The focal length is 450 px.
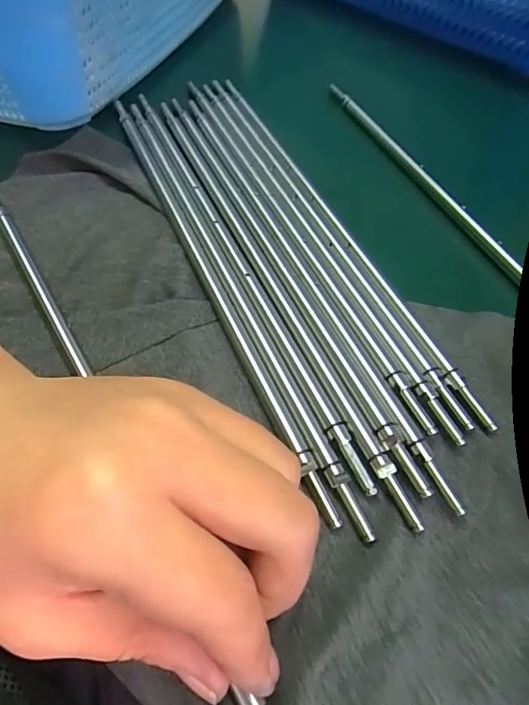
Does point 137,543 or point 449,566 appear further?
point 449,566

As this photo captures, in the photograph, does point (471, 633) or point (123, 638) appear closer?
point (123, 638)

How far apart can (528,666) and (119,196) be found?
0.261 metres

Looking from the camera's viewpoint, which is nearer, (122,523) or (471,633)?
(122,523)

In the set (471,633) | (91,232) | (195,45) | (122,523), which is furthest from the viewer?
(195,45)

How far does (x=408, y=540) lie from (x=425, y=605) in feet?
0.062

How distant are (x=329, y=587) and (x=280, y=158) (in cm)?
21.9

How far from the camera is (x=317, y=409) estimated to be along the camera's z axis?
171mm

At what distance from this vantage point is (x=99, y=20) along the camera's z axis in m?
0.248

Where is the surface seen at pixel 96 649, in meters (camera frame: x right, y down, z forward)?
(-0.042, 0.075, 0.114)

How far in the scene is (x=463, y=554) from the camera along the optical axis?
15.0 centimetres

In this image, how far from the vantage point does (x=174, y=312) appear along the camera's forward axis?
19.7 centimetres

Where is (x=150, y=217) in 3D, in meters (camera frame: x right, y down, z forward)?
(-0.060, -0.071, 0.238)

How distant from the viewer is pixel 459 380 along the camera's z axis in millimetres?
180

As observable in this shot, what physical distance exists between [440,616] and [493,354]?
10.7cm

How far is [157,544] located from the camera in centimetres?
9.5

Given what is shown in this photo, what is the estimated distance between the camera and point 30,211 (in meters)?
0.232

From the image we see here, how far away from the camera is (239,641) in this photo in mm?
105

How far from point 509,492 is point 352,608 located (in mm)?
71

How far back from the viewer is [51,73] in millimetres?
254

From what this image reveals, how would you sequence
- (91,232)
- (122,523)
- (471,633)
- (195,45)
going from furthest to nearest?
1. (195,45)
2. (91,232)
3. (471,633)
4. (122,523)

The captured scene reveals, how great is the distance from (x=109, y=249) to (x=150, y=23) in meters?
0.184

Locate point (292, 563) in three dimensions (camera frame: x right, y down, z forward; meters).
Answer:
(0.007, 0.051, 0.110)
